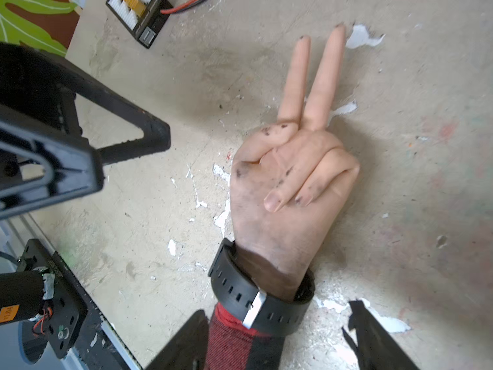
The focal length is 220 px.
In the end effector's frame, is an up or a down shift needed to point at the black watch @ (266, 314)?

down

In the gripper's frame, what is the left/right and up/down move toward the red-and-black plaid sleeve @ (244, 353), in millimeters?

left by 22mm, then down by 51mm

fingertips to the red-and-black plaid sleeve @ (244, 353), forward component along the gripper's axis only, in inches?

0.7in

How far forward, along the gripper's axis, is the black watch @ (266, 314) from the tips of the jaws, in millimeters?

23mm

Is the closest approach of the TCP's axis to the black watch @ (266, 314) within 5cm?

yes

